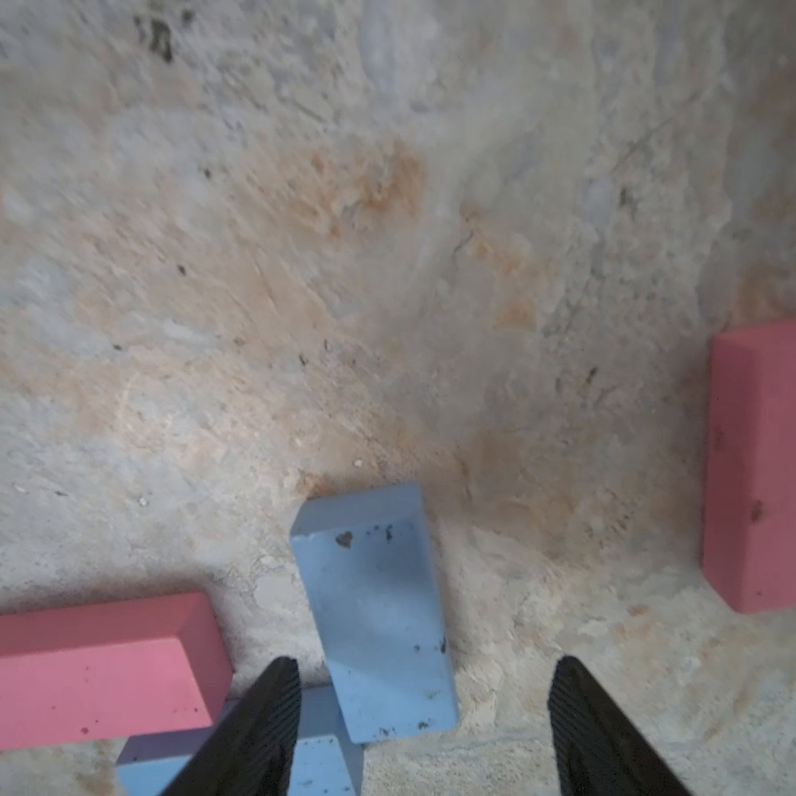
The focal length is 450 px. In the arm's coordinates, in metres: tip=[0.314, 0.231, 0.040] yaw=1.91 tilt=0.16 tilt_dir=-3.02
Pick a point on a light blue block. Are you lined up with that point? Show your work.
Light blue block: pixel (375, 615)
Going straight down, the gripper lands at: (422, 631)
Gap right in the picture ~ -0.010 m
Gap up in the picture ~ 0.005 m
Picture right, in the arm's axes = (cos(yaw), sin(yaw)) = (cos(1.91), sin(1.91)) = (-0.333, 0.943)
Picture up, in the arm's axes = (-sin(yaw), cos(yaw)) = (-0.943, -0.333)
Move = gap right * picture right + gap up * picture up = -0.010 * (-0.333, 0.943) + 0.005 * (-0.943, -0.333) = (-0.001, -0.011) m
Target = tip + move = (0.314, 0.231) + (-0.001, -0.011) = (0.313, 0.220) m
Distance to move = sqrt((-0.001)**2 + (-0.011)**2) = 0.011 m
Lined up (within 0.02 m)? 0.011 < 0.02, so yes
